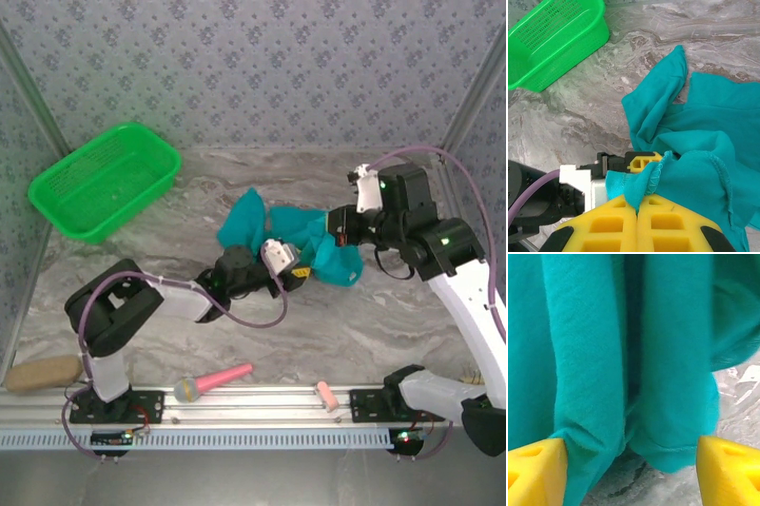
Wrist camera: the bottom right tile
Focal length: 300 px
Query: Tell me the up/down offset of the t-shirt at [668, 298] relative to the end effector's line of sight in the wrist image.
Result: Estimate: 4.7 centimeters up.
Query: How far left/right must the TCP travel to sit in line with the t-shirt at [668, 298]?
Result: Best guess: 1.1 centimeters to the right.
Query: Estimate the camera's range to the t-shirt at [668, 298].
Result: That's 8.4 centimeters.
